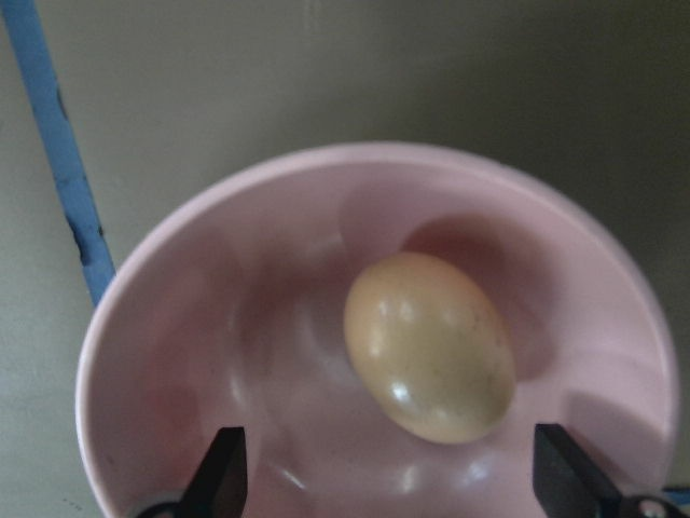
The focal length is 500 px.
The camera sees the spot at [270, 159] at a depth of 14.9 centimetres.
The scene depth at the spot at [212, 310] is 14.0 centimetres.
Between the spot at [93, 282] and the spot at [211, 45], the one that comes first in depth is the spot at [211, 45].
Looking through the camera, the spot at [12, 321] is about 16.6 centimetres away.
The camera's distance to the spot at [316, 317] comes out to 15.8 centimetres.
The distance from the camera to the spot at [539, 472] is 14.4 centimetres.
The distance of the spot at [539, 472] from the spot at [93, 282] is about 14.9 centimetres.
